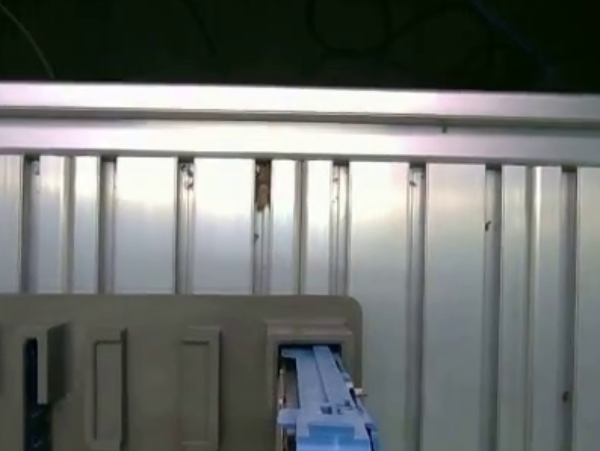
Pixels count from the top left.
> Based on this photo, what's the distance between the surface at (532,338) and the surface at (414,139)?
~120 mm
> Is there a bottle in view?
Nope
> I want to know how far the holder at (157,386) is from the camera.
Close to 293 mm.
